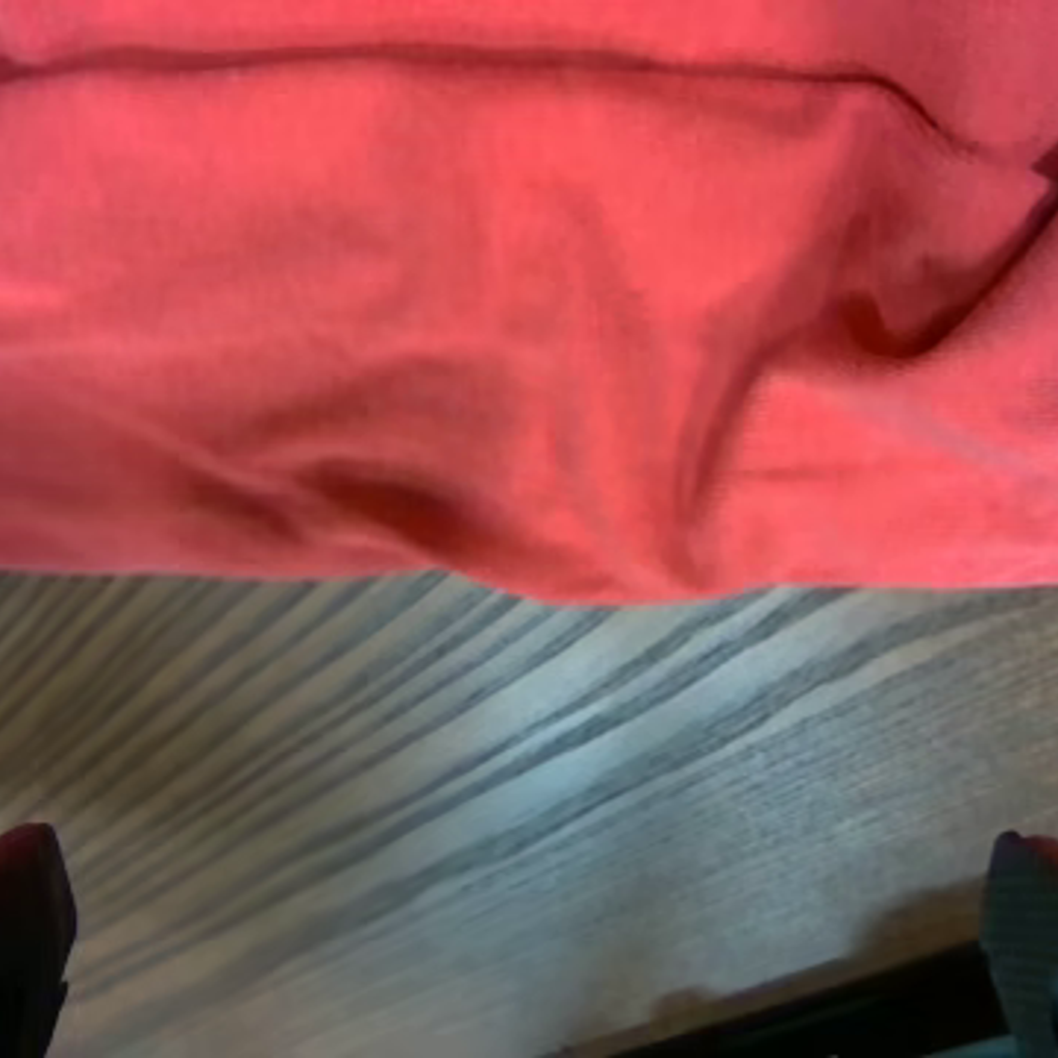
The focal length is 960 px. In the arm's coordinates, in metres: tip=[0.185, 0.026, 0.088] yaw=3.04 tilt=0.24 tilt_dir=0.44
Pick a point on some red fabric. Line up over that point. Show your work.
Red fabric: at (592, 298)
Spot straight below the gripper: (659, 438)
Gap right in the image ≈ -0.014 m
Gap up in the image ≈ 0.026 m
Image right, in the arm's axes = (cos(yaw), sin(yaw)) = (cos(3.04), sin(3.04)) = (-0.995, 0.101)
Image up, in the arm's axes = (-sin(yaw), cos(yaw)) = (-0.101, -0.995)
Move = gap right × image right + gap up × image up = -0.014 × (-0.995, 0.101) + 0.026 × (-0.101, -0.995) = (0.011, -0.027) m
Goal = tip + move = (0.185, 0.026) + (0.011, -0.027) = (0.196, -0.001) m
Length of the move = √(0.011² + (-0.027)²) = 0.029 m
Lined up already (within 0.02 m)? 0.029 ≥ 0.02, so no
